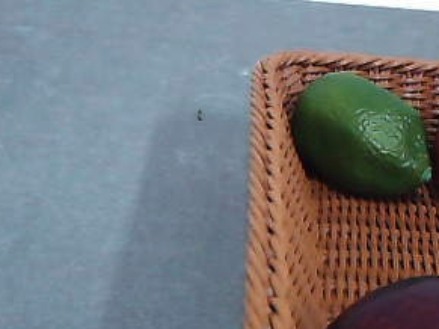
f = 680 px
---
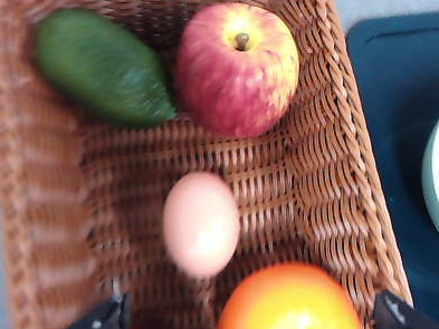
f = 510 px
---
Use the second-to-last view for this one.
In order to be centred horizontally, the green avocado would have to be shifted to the left.
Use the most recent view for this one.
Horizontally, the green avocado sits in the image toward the left.
